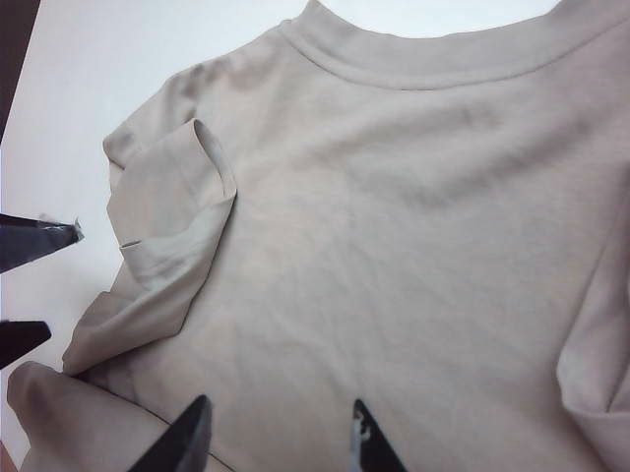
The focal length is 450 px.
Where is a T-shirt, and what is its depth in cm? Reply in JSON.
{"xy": [379, 218], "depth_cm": 22.5}
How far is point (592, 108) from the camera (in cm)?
17.2
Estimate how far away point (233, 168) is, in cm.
30.6
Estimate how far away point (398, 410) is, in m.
0.203
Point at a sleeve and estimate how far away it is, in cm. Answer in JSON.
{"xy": [171, 179], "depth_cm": 30.5}
